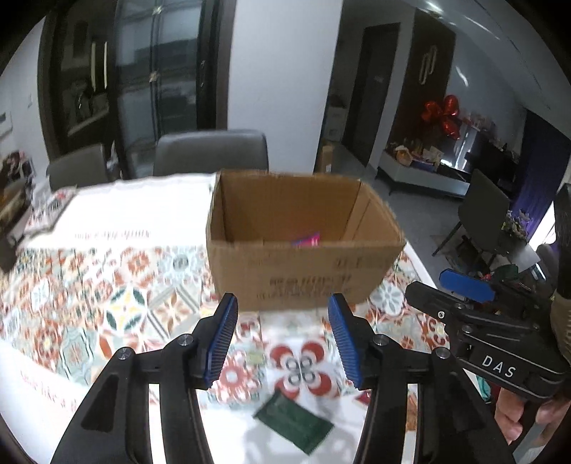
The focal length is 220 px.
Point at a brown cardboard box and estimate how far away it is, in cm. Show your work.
Location: (258, 211)
Opposite edges: (305, 175), (305, 307)
Size in the image = 307 - 175 = 132 px
Real size: about 19.6 cm
Depth = focal length * real size / size in the image = 220 * 19.6 / 132 = 32.7 cm
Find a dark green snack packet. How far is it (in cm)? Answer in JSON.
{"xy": [282, 414], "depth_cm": 20.3}
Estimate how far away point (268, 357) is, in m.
0.27
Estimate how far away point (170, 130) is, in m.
1.20
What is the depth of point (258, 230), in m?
0.38
